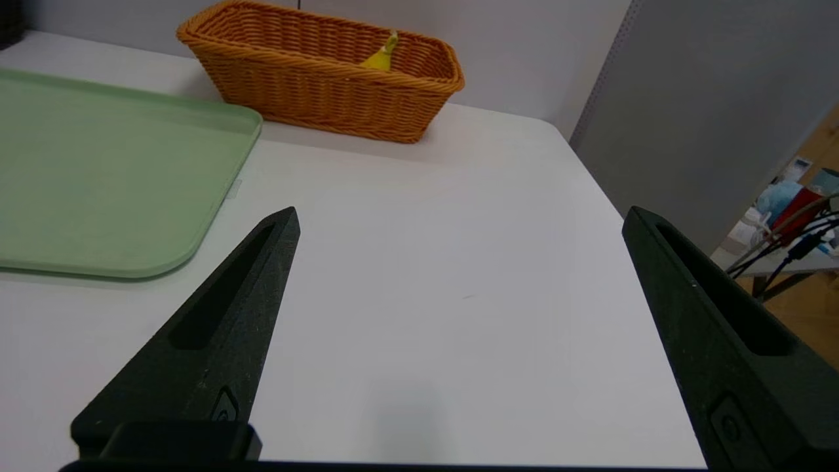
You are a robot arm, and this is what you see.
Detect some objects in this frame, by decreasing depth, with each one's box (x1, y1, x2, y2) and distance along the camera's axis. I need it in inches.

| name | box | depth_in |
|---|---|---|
| yellow banana | [361, 30, 398, 71] | 20.5 |
| brown wicker basket | [177, 0, 465, 143] | 16.5 |
| green tray | [0, 69, 262, 278] | 13.1 |
| black object | [71, 208, 300, 458] | 2.7 |
| black object | [623, 207, 839, 470] | 2.7 |

